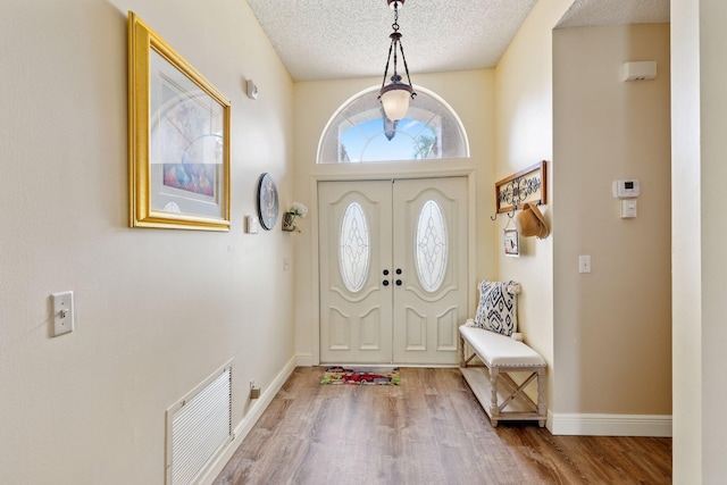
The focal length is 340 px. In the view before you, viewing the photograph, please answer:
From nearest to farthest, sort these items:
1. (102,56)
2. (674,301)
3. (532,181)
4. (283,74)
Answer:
(102,56)
(674,301)
(532,181)
(283,74)

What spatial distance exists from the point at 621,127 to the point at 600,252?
2.66 feet

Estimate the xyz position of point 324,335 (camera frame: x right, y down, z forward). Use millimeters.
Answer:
(-409, 972, 3588)

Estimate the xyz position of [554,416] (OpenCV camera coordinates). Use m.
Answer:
(1.27, 1.15, 2.27)

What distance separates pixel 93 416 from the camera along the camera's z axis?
3.56 ft

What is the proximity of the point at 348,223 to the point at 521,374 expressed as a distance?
208 cm

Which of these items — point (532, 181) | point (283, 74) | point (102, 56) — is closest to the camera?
point (102, 56)

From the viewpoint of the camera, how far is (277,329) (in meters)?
2.99

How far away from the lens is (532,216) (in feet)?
7.69

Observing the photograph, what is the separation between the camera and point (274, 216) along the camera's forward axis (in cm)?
283

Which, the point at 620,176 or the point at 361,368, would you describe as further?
the point at 361,368

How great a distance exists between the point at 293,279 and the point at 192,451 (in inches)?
76.9

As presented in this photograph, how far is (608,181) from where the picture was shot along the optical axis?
7.29 feet

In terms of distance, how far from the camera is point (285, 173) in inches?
128

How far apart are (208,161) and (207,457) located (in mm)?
1526

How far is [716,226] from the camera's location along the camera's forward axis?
3.84 feet

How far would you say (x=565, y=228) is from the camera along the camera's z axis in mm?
2248

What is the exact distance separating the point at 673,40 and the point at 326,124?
274 cm

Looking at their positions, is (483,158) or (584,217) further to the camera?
(483,158)

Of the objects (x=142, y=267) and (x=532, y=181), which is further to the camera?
(x=532, y=181)

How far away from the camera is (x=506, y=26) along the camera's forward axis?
271cm

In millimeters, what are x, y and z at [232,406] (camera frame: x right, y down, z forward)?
(-787, 981, 2061)

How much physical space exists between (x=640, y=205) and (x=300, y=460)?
2.62m
